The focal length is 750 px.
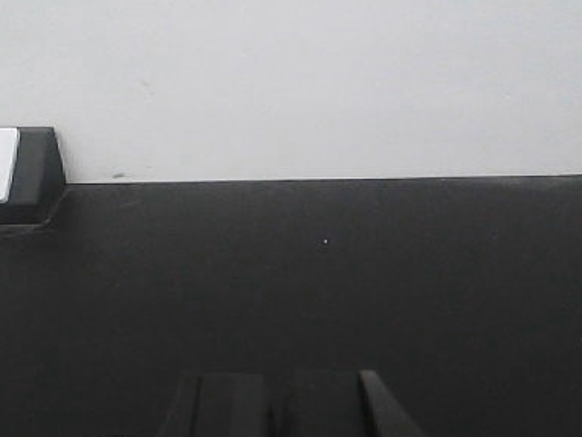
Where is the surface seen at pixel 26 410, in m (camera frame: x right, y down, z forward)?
(-0.179, 0.130, 0.509)

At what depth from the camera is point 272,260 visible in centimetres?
67.0

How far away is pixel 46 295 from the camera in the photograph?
24.92 inches

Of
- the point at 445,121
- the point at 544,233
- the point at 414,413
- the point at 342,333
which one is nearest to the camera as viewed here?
the point at 414,413

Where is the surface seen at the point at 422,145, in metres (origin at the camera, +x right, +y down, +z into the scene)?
(0.136, -0.075, 0.784)

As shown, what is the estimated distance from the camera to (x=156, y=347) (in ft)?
1.85

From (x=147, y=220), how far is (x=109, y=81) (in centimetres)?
14.7

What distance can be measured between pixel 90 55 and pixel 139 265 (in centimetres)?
22.6

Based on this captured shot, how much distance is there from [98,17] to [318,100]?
8.99 inches

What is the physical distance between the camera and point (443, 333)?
56.4 centimetres

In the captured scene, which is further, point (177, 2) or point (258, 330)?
point (177, 2)

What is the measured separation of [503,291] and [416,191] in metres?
0.19

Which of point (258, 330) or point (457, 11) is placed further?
point (457, 11)

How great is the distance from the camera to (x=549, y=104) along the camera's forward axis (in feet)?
2.49

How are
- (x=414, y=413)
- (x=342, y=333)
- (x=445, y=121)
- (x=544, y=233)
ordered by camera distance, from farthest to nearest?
(x=445, y=121)
(x=544, y=233)
(x=342, y=333)
(x=414, y=413)

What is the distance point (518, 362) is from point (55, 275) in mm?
390

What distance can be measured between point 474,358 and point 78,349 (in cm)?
29.1

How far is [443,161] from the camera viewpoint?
0.79 m

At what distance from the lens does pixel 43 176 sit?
2.491 ft

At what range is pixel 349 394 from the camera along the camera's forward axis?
109mm

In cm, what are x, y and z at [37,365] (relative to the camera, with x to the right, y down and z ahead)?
(-18.5, 10.8, 55.0)

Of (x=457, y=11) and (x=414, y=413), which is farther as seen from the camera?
(x=457, y=11)

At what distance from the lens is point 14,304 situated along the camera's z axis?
0.62m
